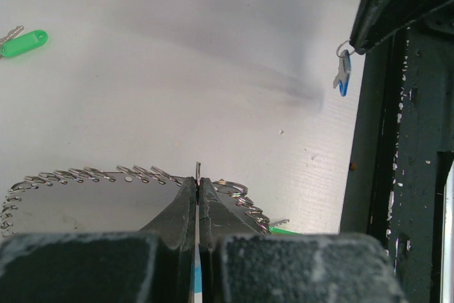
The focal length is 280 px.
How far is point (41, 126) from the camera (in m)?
0.26
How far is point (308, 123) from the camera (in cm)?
27.1
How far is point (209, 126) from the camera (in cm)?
26.5
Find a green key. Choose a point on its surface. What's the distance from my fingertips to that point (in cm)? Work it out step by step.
Where the fingertips would meet: pixel (198, 184), depth: about 14.9 cm
Green key: pixel (16, 46), depth: about 27.6 cm
Forward = object depth - fingertip depth = 27.6 - 14.9 = 12.7 cm
Right of the fingertips: about -18.6 cm
Down from the fingertips: about -12.4 cm
Total distance = sqrt(forward^2 + right^2 + down^2) = sqrt(12.7^2 + (-18.6)^2 + (-12.4)^2) = 25.7 cm
